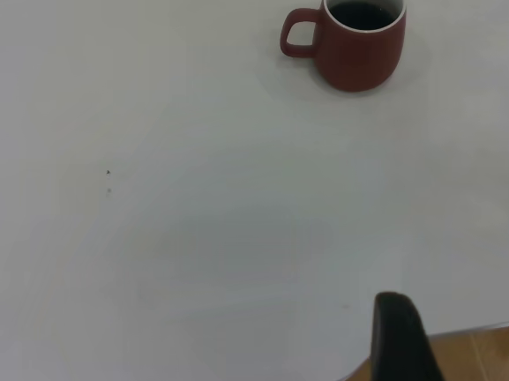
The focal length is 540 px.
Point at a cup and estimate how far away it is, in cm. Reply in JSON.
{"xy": [358, 43], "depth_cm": 49.8}
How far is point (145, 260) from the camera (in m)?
0.488
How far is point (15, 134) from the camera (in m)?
0.546
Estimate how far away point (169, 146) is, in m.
0.540
